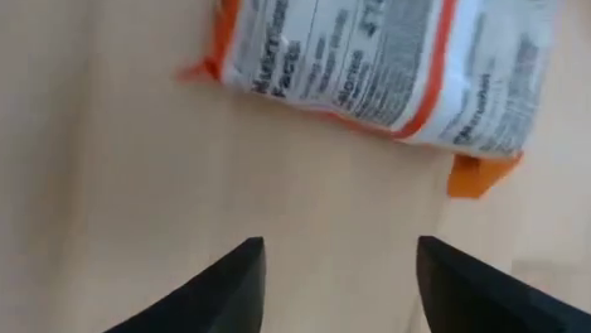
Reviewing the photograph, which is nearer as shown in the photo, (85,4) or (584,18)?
(85,4)

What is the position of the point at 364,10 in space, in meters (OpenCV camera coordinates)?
(0.018, -0.041, 0.108)

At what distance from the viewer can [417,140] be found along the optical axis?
129 mm

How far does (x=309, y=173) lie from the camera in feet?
0.486

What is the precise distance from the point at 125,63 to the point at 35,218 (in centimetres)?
5.3

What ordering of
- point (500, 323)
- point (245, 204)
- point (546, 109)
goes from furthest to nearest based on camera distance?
1. point (546, 109)
2. point (245, 204)
3. point (500, 323)

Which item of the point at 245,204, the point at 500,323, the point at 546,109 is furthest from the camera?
the point at 546,109

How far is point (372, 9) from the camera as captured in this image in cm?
10.8

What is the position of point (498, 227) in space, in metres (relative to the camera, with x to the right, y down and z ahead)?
(0.092, 0.028, 0.181)

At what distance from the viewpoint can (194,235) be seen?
137 mm

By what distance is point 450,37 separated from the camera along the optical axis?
117 millimetres

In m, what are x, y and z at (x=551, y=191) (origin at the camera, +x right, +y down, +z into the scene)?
(0.121, 0.012, 0.190)

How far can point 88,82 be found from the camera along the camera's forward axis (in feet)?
0.401

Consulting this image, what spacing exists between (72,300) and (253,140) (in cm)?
7.6

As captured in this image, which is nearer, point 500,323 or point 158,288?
point 500,323

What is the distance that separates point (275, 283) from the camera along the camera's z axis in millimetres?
149

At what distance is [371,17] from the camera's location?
0.109 m

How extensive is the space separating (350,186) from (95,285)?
0.093 m

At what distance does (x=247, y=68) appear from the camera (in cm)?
10.6

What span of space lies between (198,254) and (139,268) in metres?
0.019

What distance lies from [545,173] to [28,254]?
208mm

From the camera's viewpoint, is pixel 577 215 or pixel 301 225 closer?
pixel 301 225

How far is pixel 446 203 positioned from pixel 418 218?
0.015 meters
